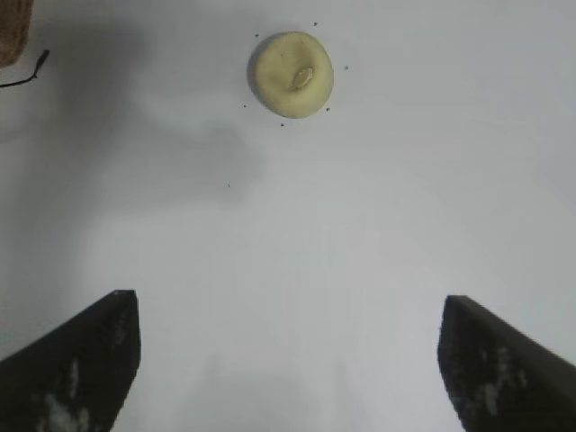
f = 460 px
(1) I'd like the distance from the camera to the spot at pixel (x=26, y=188).
Solution: Roughly 36.2 cm from the viewpoint.
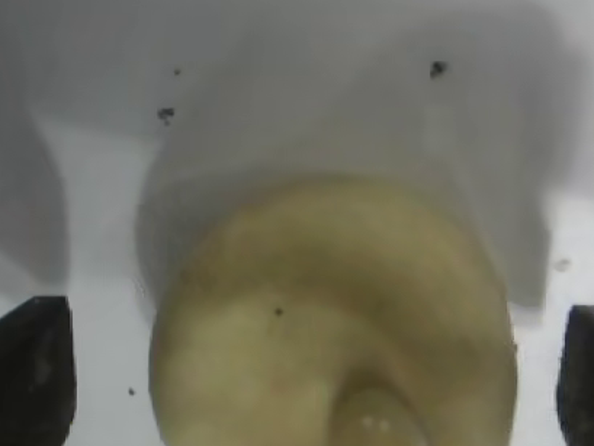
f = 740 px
(2) I'd like the distance from the camera to the spot at pixel (x=420, y=147).
Solution: Roughly 12.1 cm from the viewpoint.
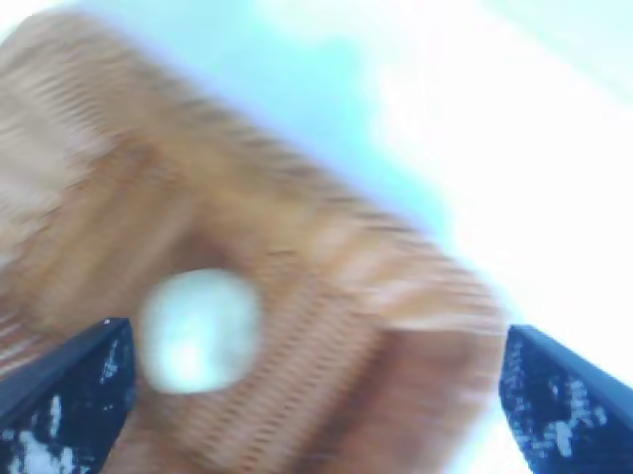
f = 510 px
(3) I'd like the distance from the camera to the spot at pixel (x=592, y=283).
Solution: Roughly 27.6 cm from the viewpoint.
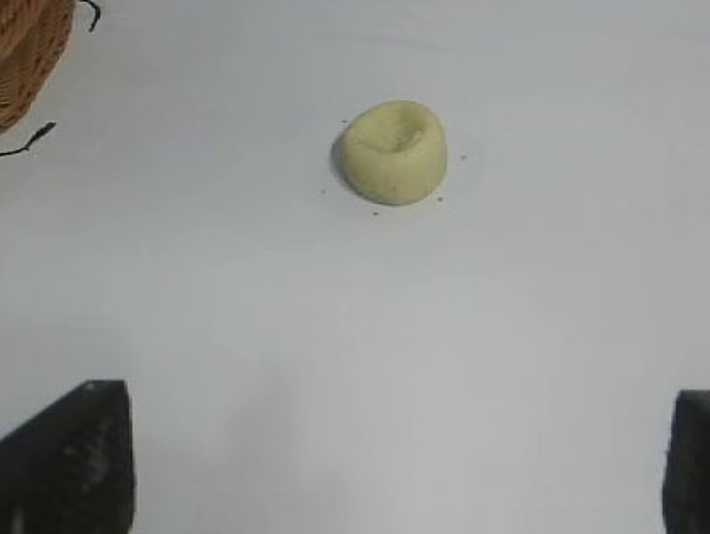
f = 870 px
(4) I'd like the distance from the camera to the spot at pixel (x=174, y=102).
Solution: Roughly 52.9 cm from the viewpoint.
